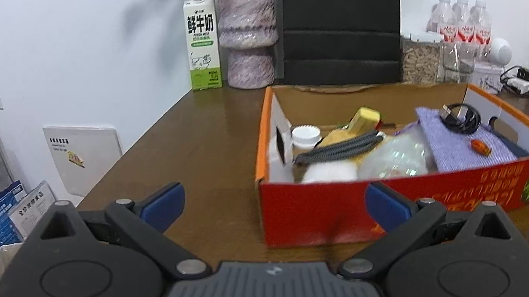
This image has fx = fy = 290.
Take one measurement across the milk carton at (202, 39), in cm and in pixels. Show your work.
True size ≈ 7.0 cm
Opposite edges: (186, 41), (217, 38)
Size in the image = √((217 - 186)² + (41 - 38)²) = 31 px
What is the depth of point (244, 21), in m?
0.562
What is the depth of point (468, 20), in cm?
58.3
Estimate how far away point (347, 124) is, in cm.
41.3
